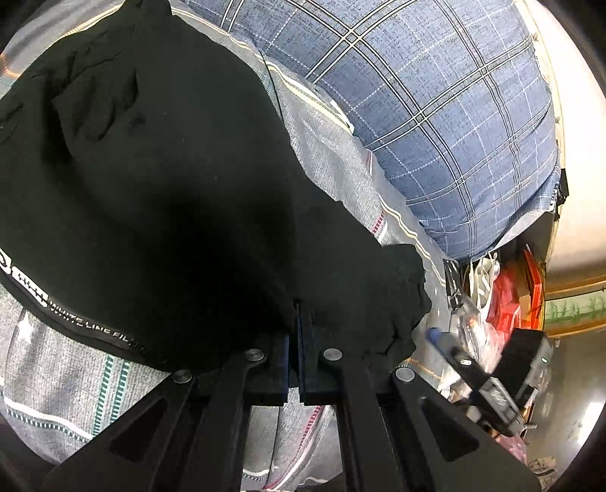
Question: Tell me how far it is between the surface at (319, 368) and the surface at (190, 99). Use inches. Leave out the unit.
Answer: 6.1

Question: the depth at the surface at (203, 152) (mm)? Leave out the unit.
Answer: 117

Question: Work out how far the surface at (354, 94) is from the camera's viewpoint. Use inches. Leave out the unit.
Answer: 10.7

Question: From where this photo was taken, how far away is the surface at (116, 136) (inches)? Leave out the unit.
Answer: 3.6

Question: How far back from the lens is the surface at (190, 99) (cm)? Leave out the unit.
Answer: 11.2

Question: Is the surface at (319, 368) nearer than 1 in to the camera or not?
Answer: No

